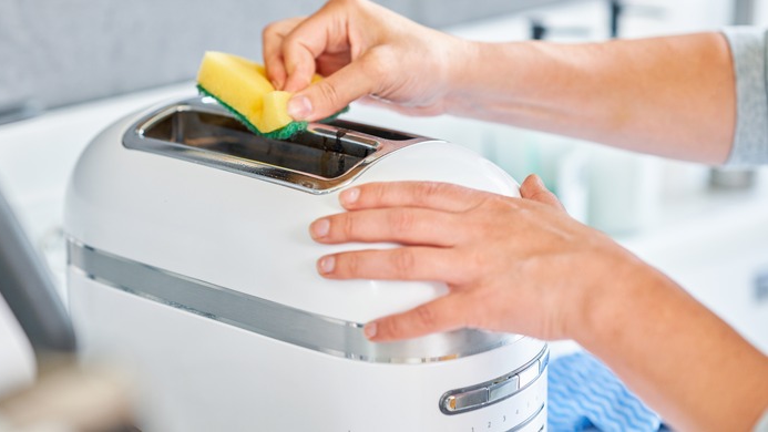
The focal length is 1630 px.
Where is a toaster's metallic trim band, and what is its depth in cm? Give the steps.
Location: (274, 315)
Opposite edges: (71, 265), (520, 338)
Size in pixels = √((520 - 71)² + (338 - 265)²) = 455 px
True size ≈ 24.0 cm
Distance from the camera = focal length · true size / size in pixels = 1630 · 24.0 / 455 = 86.0 cm
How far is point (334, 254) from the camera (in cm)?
83.7
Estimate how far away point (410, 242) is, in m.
0.848
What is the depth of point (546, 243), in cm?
85.2
